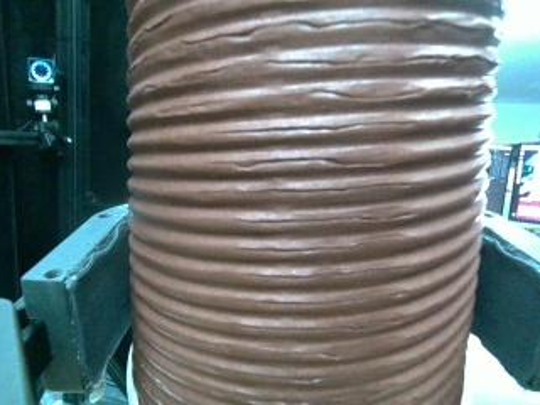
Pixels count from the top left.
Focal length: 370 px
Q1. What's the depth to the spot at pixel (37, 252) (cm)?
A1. 119.3 cm.

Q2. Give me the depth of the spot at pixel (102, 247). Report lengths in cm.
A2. 7.2 cm.

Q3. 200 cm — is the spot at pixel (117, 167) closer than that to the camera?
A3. Yes.

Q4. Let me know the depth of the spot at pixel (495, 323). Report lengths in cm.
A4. 7.7 cm.

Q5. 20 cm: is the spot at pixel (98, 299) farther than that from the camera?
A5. No.

